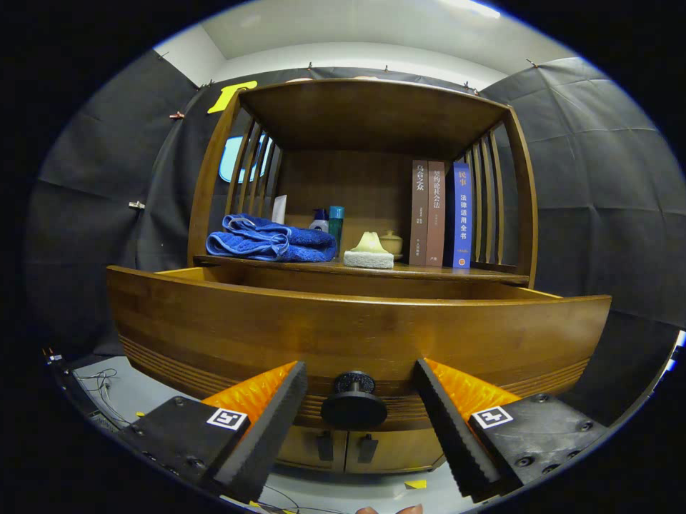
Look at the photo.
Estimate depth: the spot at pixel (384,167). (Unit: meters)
0.629 meters
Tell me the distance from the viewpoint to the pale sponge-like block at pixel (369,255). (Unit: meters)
0.310 meters
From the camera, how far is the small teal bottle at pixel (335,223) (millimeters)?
557 millimeters
